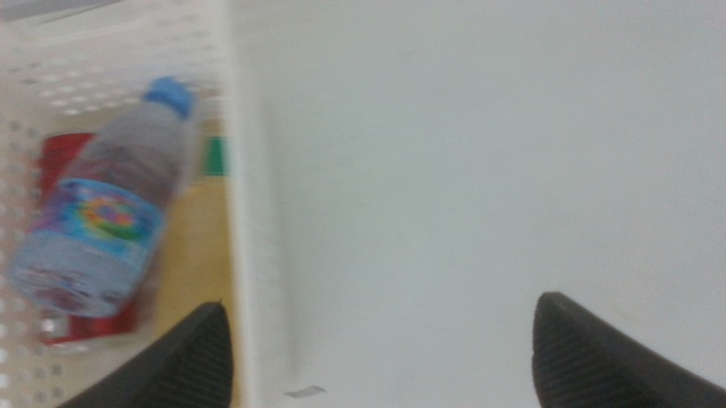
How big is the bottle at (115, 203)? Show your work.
Real size ~ 16.3 cm
Endpoints: (54, 308), (183, 87)
Apparent size = sqrt((183 - 54)**2 + (308 - 87)**2) = 256 px
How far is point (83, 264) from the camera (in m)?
0.282
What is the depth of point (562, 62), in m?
0.398
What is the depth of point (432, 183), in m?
0.385
